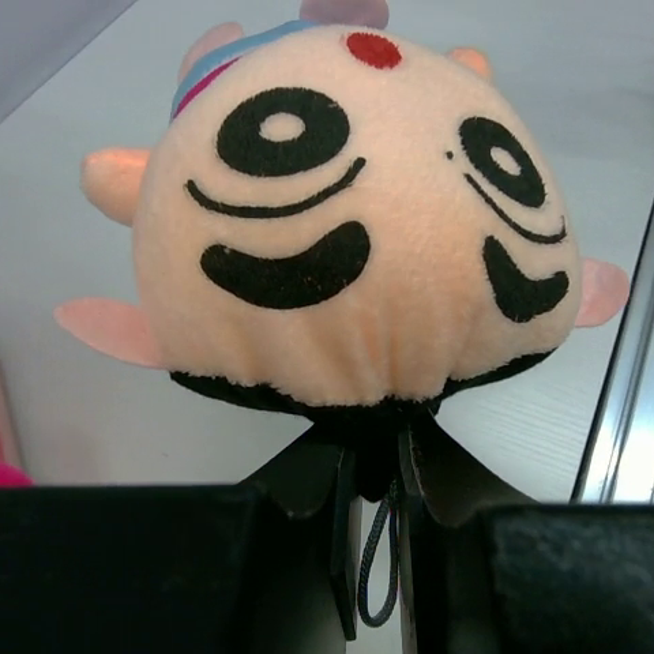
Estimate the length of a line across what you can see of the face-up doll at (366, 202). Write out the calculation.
Real size: about 9.5 cm
Endpoints: (123, 359), (512, 109)
Size in the image = sqrt((512 - 123)^2 + (359 - 109)^2) = 462 px
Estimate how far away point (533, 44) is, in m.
0.590
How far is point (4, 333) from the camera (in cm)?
45.7
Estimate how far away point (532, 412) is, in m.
0.378
